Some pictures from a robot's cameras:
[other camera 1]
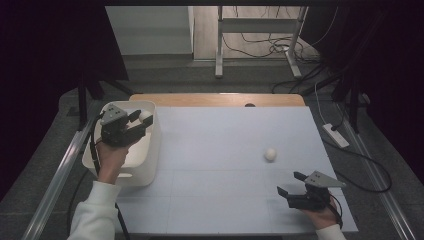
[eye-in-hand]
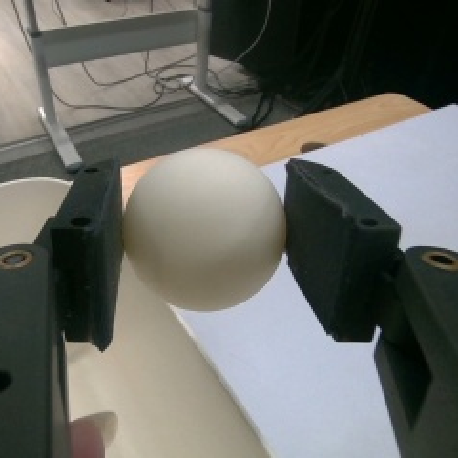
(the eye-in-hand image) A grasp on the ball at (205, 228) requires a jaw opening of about 4 cm.
